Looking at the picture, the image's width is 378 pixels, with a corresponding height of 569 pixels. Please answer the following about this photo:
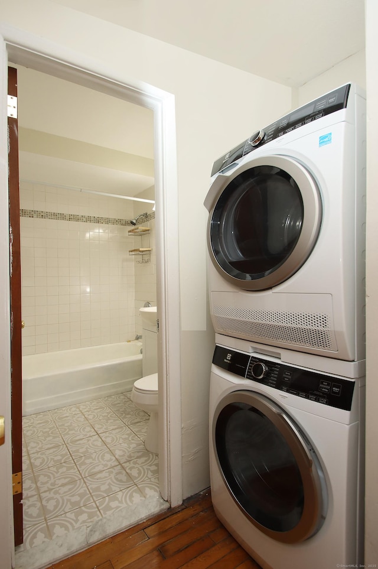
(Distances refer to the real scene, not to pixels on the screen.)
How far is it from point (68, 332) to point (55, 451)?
176 cm

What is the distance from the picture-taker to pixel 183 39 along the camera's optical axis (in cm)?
145

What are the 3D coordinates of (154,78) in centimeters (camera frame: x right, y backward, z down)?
(-17, -141, -103)

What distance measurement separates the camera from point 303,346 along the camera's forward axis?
0.93m

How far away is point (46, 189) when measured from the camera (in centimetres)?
345

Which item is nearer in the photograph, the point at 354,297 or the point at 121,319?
the point at 354,297

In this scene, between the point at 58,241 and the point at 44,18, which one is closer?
the point at 44,18

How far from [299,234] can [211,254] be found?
439 mm

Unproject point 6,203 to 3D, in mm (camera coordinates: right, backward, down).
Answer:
(-704, -1087, -311)

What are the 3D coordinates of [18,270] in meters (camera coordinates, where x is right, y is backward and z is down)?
(-0.72, -1.20, -0.06)

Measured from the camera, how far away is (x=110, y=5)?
1.24 metres

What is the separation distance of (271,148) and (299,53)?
1.02 m

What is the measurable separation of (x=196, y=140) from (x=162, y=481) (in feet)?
6.03

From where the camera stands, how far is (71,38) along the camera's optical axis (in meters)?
1.22

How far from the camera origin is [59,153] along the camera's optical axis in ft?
8.34

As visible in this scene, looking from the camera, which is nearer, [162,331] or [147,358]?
[162,331]

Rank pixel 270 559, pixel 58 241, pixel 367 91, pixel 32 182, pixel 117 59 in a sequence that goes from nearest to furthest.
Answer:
pixel 367 91, pixel 270 559, pixel 117 59, pixel 32 182, pixel 58 241

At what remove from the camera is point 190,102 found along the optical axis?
1520 mm

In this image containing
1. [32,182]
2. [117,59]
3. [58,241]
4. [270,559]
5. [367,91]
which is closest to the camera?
[367,91]

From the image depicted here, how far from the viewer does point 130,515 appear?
1.40 meters

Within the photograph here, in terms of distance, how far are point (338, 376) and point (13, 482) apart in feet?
4.51

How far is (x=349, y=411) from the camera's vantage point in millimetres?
820

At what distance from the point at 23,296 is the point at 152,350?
1.75 meters
